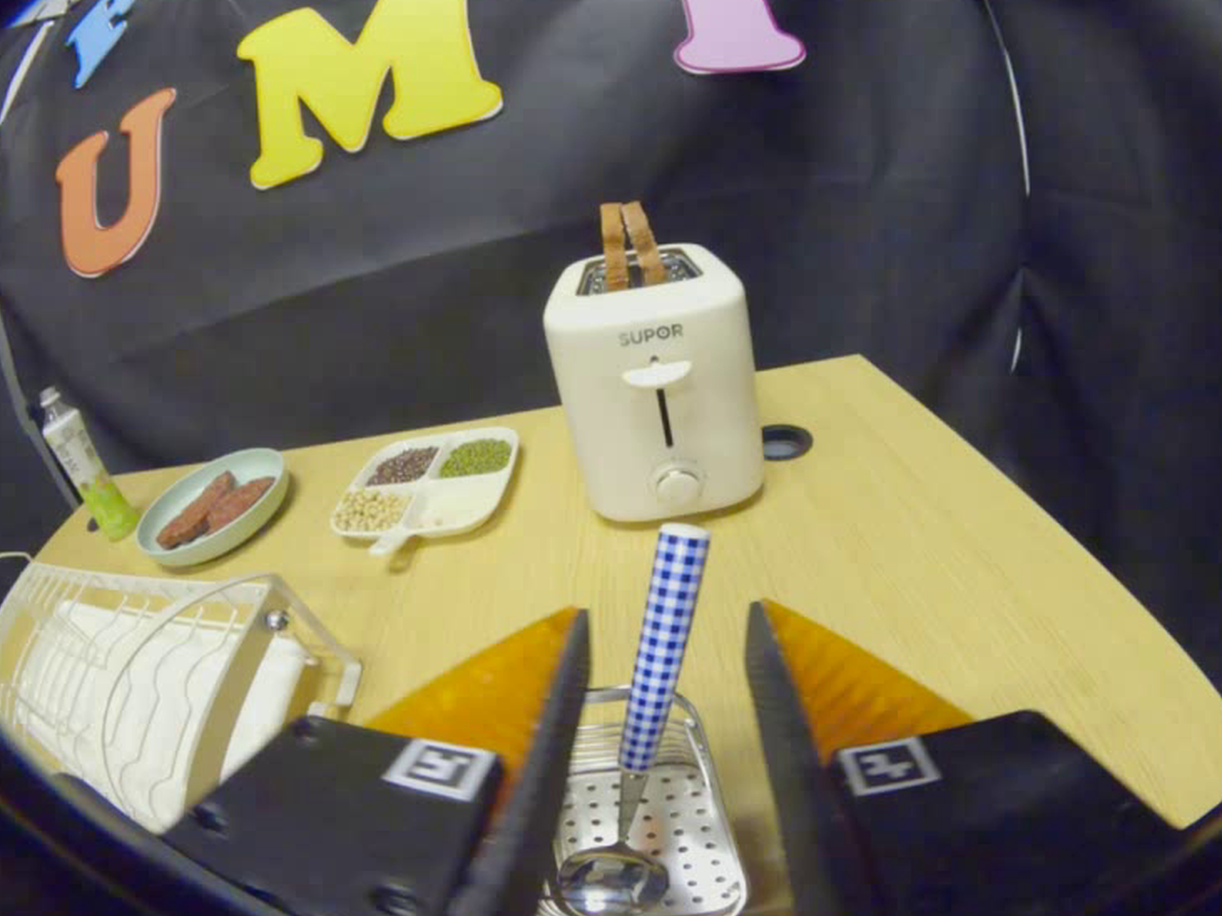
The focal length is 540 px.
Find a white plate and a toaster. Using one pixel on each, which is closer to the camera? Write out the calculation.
White plate: at (259, 462), depth ≈ 49.1 cm
Toaster: at (646, 341), depth ≈ 29.8 cm
Depths: 29.8 < 49.1
Closer to the camera: toaster
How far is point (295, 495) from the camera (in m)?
0.440
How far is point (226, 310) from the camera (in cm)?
52.0
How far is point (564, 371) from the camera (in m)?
0.313
